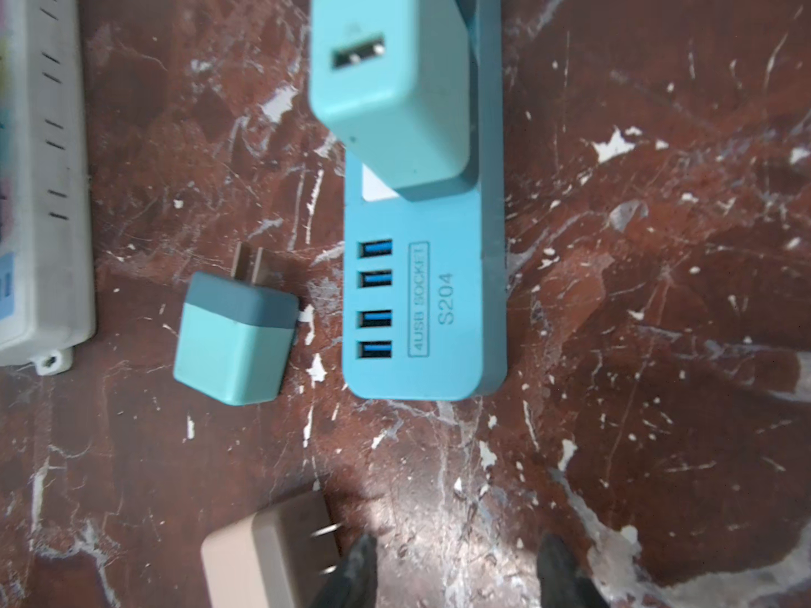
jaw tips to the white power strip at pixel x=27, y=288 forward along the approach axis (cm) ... 12.4
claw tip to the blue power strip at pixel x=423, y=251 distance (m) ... 0.080
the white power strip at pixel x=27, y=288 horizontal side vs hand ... left
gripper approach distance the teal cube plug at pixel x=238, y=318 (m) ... 0.074
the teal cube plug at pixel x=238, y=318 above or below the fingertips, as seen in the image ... above
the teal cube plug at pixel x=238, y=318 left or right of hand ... left
